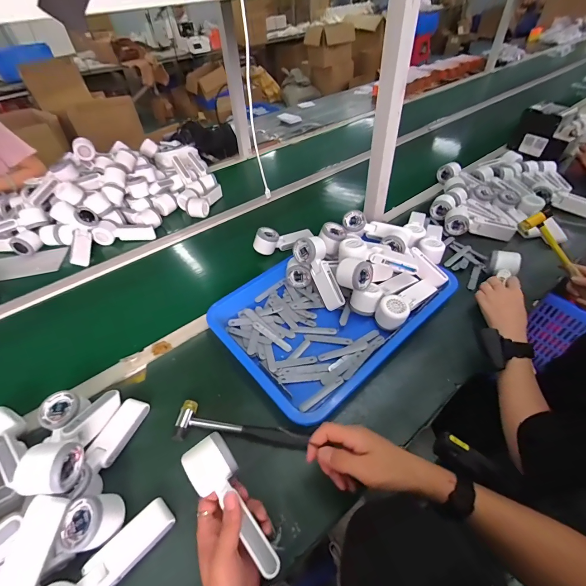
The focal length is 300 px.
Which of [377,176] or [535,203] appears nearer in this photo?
[377,176]

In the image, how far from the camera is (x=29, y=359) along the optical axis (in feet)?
2.232

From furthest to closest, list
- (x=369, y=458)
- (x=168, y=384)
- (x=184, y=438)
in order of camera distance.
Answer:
(x=168, y=384), (x=184, y=438), (x=369, y=458)

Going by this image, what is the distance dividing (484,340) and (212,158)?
125.8cm

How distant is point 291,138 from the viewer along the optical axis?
1.425 m

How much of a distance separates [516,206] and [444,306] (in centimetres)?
45.4

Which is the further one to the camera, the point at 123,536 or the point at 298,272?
the point at 298,272

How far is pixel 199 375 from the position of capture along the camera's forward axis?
574 mm

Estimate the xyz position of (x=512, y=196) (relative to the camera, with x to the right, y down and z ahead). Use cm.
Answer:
(63.7, -28.0, 87.5)

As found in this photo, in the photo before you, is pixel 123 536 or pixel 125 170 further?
pixel 125 170

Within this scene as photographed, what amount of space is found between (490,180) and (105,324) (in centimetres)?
121.1

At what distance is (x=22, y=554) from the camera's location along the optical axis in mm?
350

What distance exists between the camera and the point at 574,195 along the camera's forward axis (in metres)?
0.877

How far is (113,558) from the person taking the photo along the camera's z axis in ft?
1.247

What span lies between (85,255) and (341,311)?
716 mm

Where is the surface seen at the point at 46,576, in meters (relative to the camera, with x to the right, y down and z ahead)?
(-0.306, 0.352, 0.373)

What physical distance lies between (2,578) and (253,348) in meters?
0.413

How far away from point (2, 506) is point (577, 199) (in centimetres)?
141.3

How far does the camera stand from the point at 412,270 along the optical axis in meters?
0.632

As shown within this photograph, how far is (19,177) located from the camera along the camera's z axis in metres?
1.197

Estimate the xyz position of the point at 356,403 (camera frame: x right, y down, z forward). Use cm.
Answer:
(11.2, 19.4, 53.0)

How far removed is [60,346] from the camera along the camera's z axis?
28.54 inches

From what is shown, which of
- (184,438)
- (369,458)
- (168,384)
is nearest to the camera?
(369,458)
